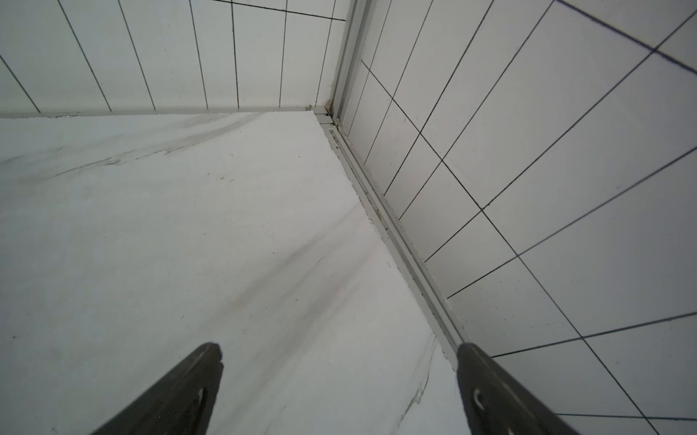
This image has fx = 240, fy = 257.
From the camera's point of view, which is nearer: pixel column 547, row 181 or pixel column 408, row 39? Pixel column 547, row 181.
What's the distance to pixel column 553, row 244 from the camera position? 23.5 centimeters.
How far does pixel column 534, row 84 lie from the point of view of this shot? 22.4 centimeters.
how far is pixel column 529, row 283 from pixel column 534, row 84 in real life 18.7 centimeters.
Need to know the nearer one: pixel column 351, row 141 or pixel column 529, row 283. Pixel column 529, row 283.
